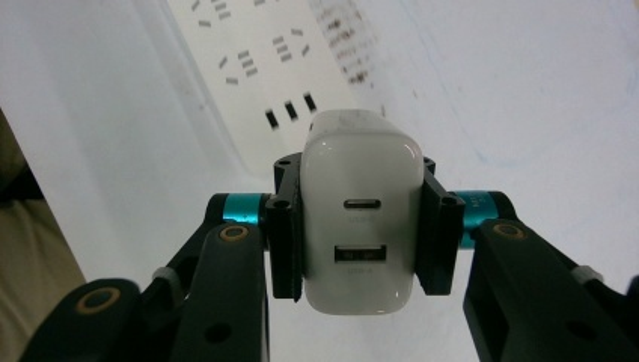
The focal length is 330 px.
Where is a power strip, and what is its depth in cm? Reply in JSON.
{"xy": [253, 39], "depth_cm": 21.7}
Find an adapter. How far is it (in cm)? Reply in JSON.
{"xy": [362, 162], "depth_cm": 8.7}
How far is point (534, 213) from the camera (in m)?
0.27
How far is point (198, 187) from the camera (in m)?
0.23
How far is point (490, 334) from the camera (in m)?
0.07
